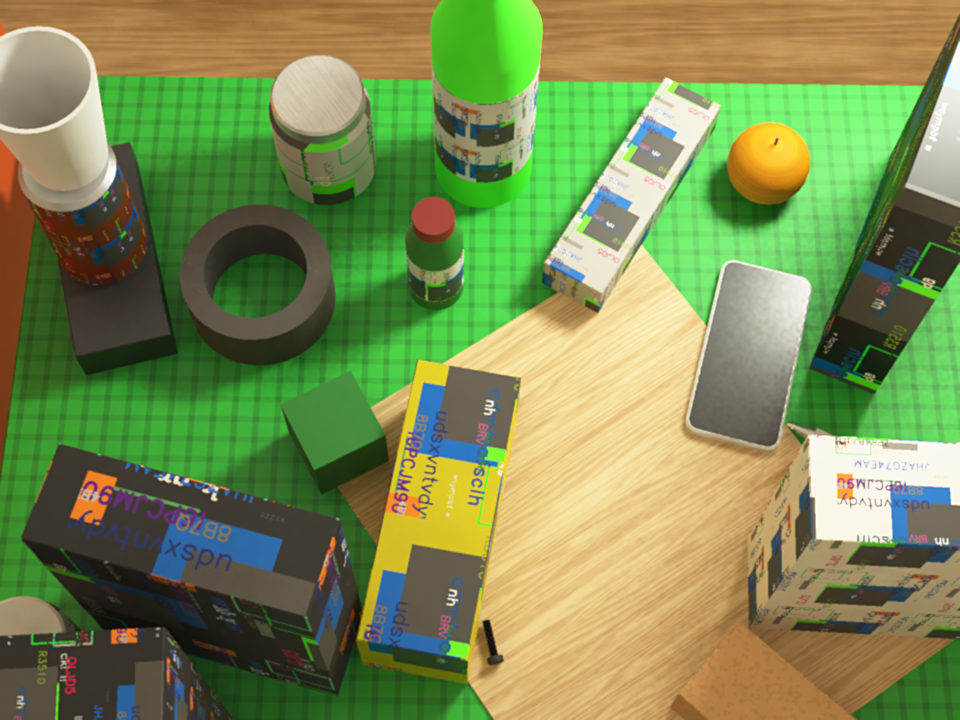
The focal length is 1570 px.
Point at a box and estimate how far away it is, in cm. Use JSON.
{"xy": [440, 522], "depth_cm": 104.5}
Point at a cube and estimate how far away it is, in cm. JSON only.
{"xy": [335, 432], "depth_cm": 109.2}
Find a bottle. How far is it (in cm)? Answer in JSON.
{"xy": [434, 255], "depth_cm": 111.4}
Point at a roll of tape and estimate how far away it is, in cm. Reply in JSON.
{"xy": [238, 244], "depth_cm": 118.4}
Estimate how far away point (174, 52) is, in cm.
219.0
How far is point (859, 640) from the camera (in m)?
1.093
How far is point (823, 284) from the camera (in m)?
1.203
